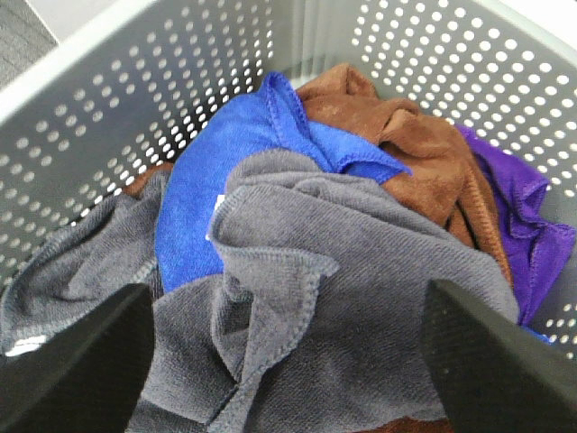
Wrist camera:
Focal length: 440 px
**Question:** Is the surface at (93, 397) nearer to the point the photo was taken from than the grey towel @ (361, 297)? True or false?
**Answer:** True.

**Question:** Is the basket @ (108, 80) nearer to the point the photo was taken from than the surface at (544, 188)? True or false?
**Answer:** True.

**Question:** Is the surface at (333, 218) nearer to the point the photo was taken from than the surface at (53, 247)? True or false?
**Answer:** True.

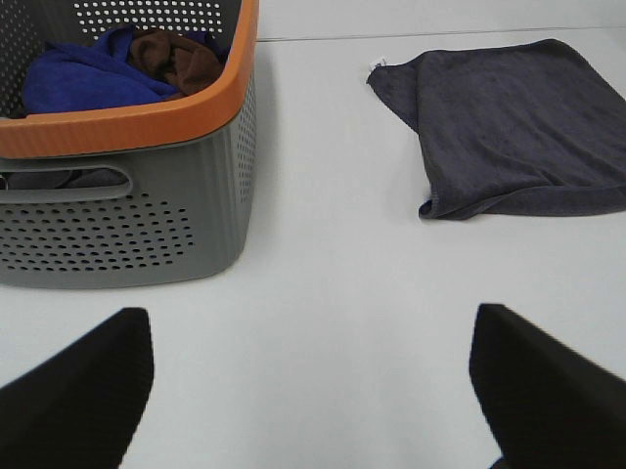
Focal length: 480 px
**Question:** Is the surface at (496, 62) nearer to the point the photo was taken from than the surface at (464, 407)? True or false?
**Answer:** False.

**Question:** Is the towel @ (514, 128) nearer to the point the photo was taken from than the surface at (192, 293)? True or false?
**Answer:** False.

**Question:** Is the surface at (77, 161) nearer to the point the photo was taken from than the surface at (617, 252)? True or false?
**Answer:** True.

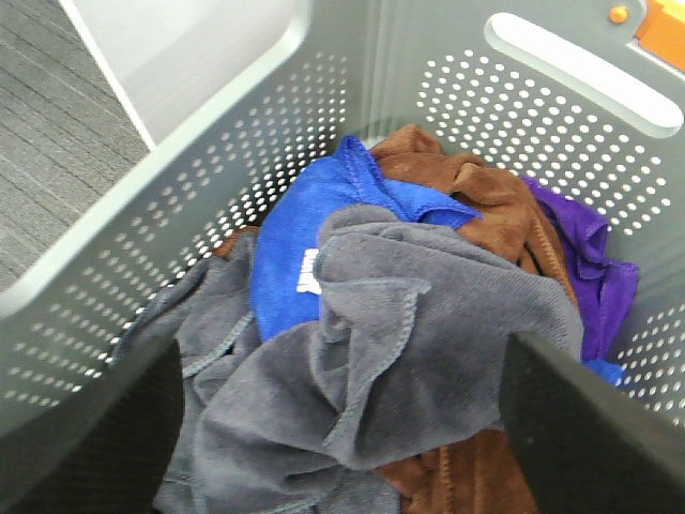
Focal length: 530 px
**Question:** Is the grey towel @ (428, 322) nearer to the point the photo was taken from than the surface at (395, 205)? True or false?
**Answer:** True.

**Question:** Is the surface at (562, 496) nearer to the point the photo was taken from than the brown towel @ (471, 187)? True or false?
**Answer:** True.

